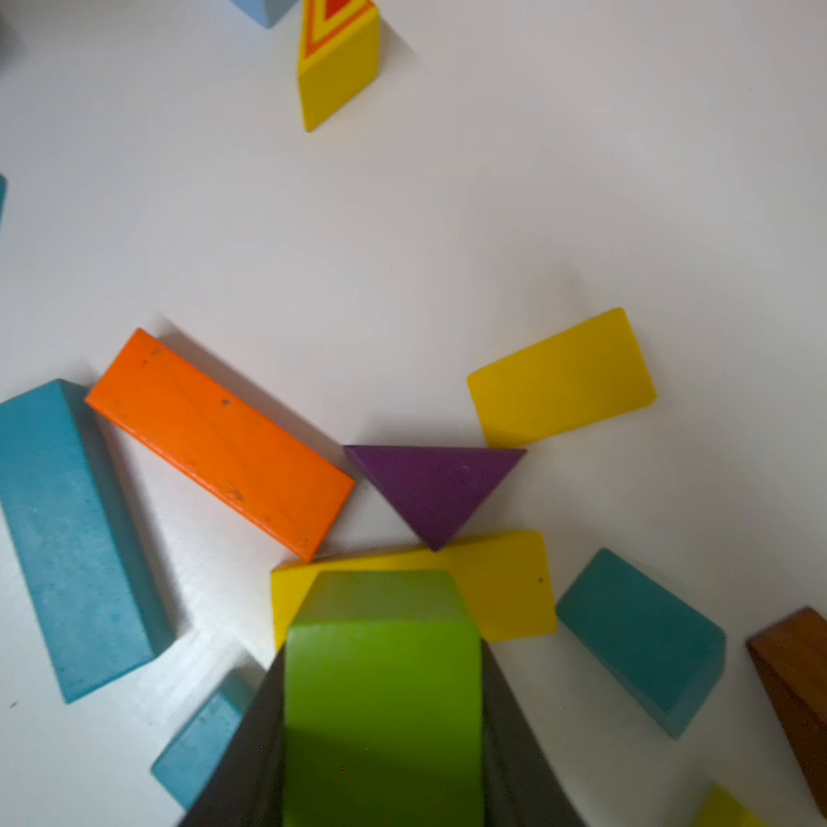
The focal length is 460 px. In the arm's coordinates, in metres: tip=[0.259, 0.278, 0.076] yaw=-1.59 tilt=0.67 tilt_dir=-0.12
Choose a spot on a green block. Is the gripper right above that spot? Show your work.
Green block: pixel (382, 688)
Going straight down, the gripper lands at: (378, 670)
Offset right in the image ≈ -0.001 m
Offset up in the image ≈ 0.004 m
Image right, in the arm's axes = (cos(yaw), sin(yaw)) = (cos(-1.59), sin(-1.59)) = (-0.019, -1.000)
Image up, in the arm's axes = (-sin(yaw), cos(yaw)) = (1.000, -0.019)
Move = offset right * image right + offset up * image up = -0.001 * (-0.019, -1.000) + 0.004 * (1.000, -0.019) = (0.004, 0.001) m
Goal = tip + move = (0.259, 0.278) + (0.004, 0.001) = (0.263, 0.279) m
Length of the move = sqrt(0.004^2 + 0.001^2) = 0.004 m
Lined up (within 0.02 m)? 0.004 < 0.02, so yes
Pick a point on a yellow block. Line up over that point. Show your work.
Yellow block: pixel (500, 586)
Going straight down, the gripper lands at: (378, 670)
Offset right in the image ≈ 0.046 m
Offset up in the image ≈ 0.007 m
Image right, in the arm's axes = (cos(yaw), sin(yaw)) = (cos(-1.59), sin(-1.59)) = (-0.019, -1.000)
Image up, in the arm's axes = (-sin(yaw), cos(yaw)) = (1.000, -0.019)
Move = offset right * image right + offset up * image up = 0.046 * (-0.019, -1.000) + 0.007 * (1.000, -0.019) = (0.006, -0.046) m
Goal = tip + move = (0.259, 0.278) + (0.006, -0.046) = (0.265, 0.232) m
Length of the move = sqrt(0.006^2 + (-0.046)^2) = 0.046 m
Lined up before the move (within 0.02 m)? 0.046 >= 0.02, so no
